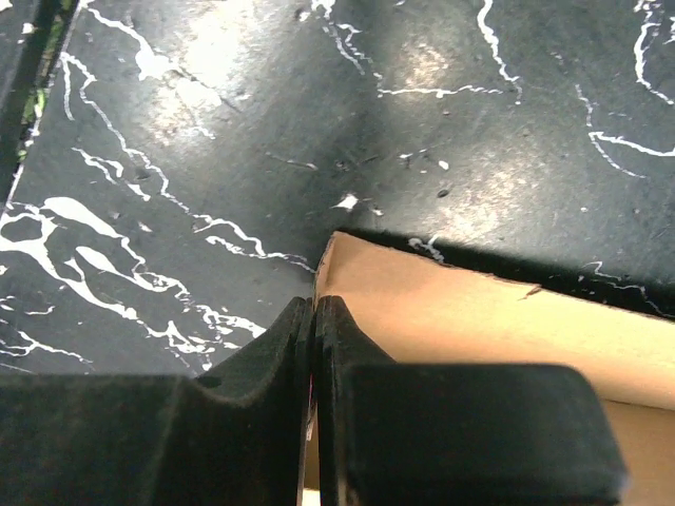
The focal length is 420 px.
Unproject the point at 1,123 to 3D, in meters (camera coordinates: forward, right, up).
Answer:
(0.135, -0.111, 0.044)

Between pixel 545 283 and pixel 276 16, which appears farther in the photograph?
pixel 545 283

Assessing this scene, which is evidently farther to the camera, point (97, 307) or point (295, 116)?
point (97, 307)

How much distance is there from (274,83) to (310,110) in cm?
1.3

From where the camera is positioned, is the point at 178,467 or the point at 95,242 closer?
the point at 178,467

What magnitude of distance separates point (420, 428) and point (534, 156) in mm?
122

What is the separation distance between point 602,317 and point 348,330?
0.385 feet

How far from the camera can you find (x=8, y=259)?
0.528ft

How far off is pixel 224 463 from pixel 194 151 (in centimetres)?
11.3

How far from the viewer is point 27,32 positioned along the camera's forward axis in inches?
4.76

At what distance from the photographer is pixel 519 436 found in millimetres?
36

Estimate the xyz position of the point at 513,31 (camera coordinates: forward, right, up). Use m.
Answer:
(0.116, 0.050, 0.064)

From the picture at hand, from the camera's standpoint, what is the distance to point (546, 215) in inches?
5.68

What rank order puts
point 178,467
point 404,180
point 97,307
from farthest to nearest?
point 97,307, point 404,180, point 178,467

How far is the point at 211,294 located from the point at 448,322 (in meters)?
0.10

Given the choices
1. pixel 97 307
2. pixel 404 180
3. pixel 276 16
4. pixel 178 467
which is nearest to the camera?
pixel 178 467

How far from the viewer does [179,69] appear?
0.12 metres

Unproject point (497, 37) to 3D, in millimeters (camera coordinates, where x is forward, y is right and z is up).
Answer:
(117, 45, 63)

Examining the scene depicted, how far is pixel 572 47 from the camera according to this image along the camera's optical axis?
118mm

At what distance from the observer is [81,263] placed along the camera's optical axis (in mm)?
161

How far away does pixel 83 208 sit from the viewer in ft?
0.49

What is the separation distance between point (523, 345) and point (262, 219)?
4.75 inches

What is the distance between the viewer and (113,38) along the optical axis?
120 millimetres
